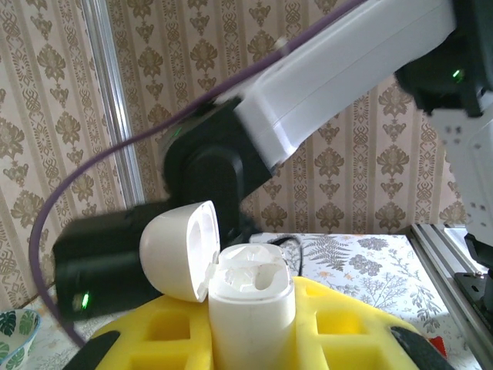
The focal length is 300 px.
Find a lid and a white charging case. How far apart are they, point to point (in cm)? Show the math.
Lid: at (181, 250), depth ≈ 6.6 cm
White charging case: at (249, 297), depth ≈ 6.2 cm
Difference across the image ≈ 1.8 cm
Depth difference = 6.6 − 6.2 = 0.4 cm
Distance = √(difference across the image² + depth difference²) = √(1.8² + 0.4²) = 1.8 cm
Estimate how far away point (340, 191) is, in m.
0.72
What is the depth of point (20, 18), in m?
0.56
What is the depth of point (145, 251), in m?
0.07
